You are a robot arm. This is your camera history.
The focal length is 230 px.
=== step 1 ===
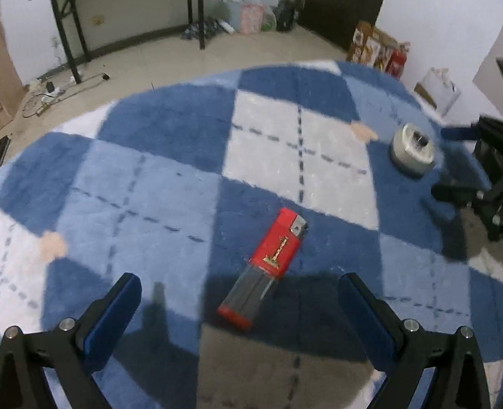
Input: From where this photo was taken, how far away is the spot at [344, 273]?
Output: 14.1 centimeters.
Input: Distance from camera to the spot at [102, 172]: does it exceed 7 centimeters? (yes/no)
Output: Yes.
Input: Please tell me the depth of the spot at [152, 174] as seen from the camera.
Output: 15.6 centimeters.
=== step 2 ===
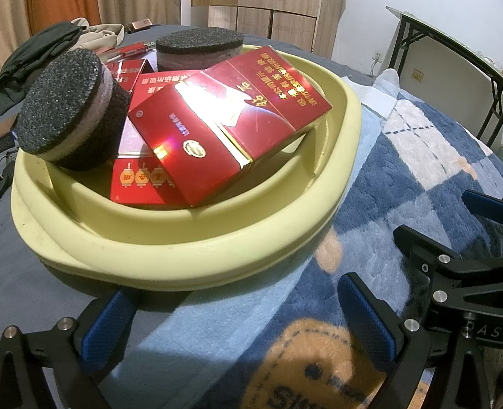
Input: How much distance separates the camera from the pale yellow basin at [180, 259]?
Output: 7.4 centimeters.
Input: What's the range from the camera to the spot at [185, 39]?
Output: 12.0 centimeters.
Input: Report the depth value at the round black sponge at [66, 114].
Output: 7.3 centimeters.
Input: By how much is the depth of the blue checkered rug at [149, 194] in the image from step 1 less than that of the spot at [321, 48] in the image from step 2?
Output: 122.4 centimeters.
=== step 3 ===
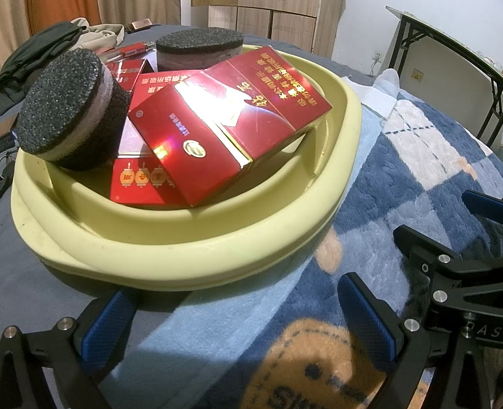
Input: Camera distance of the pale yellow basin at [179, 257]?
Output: 7.4 centimeters.
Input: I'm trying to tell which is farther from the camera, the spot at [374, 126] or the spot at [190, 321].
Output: The spot at [374, 126].
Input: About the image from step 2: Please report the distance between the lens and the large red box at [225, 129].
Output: 9.1 centimeters.
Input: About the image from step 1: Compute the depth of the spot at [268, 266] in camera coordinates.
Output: 13.0 centimeters.
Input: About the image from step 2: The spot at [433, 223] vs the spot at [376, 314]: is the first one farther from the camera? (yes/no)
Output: Yes.
